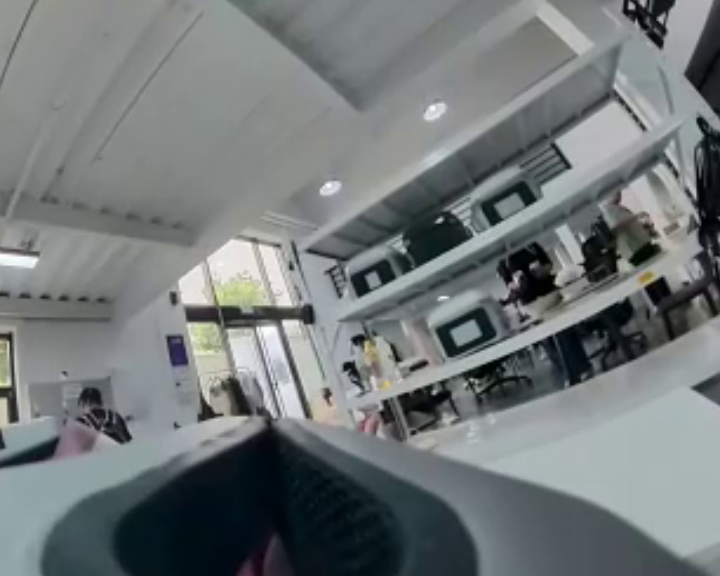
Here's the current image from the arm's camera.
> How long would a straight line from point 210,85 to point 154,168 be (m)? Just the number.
0.847
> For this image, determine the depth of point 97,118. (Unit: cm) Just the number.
162.7
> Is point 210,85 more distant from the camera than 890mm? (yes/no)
yes
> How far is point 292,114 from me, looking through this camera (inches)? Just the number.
94.3
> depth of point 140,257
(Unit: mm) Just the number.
3365
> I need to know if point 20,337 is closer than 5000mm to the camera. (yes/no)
yes
